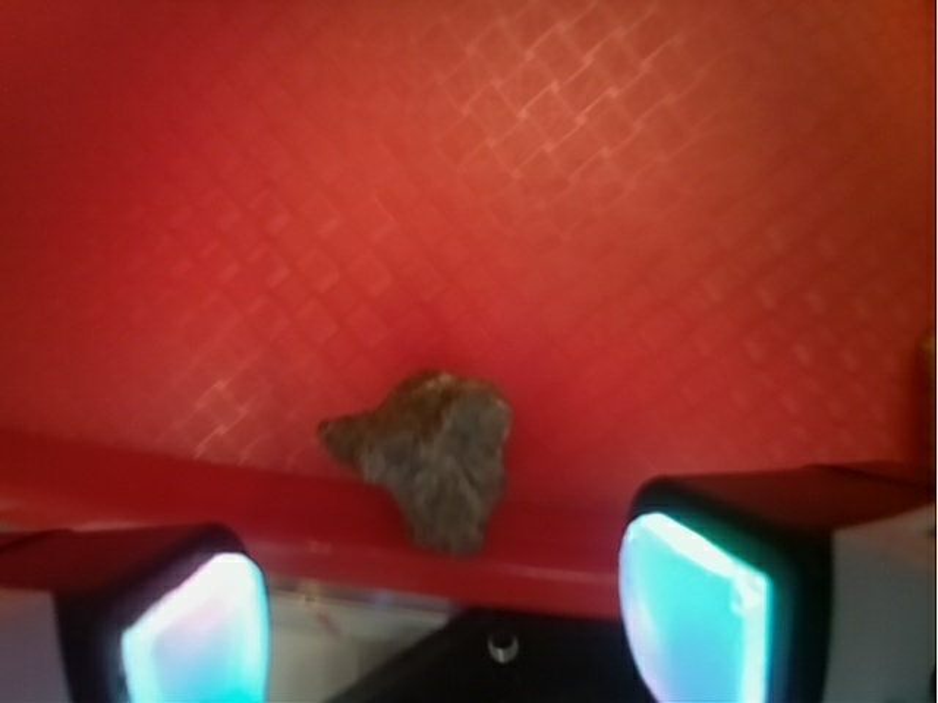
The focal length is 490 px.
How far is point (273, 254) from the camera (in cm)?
10.8
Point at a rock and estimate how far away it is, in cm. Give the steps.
Position in the image: (428, 445)
Edges: (391, 494), (497, 393)
Size in the image = √((497 − 391)² + (494 − 393)²) = 146 px
Physical size ≈ 2.7 cm
Depth = focal length × physical size ÷ size in the image = 490 × 2.7 ÷ 146 = 9.1 cm
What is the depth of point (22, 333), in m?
0.116
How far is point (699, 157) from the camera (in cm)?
9.7
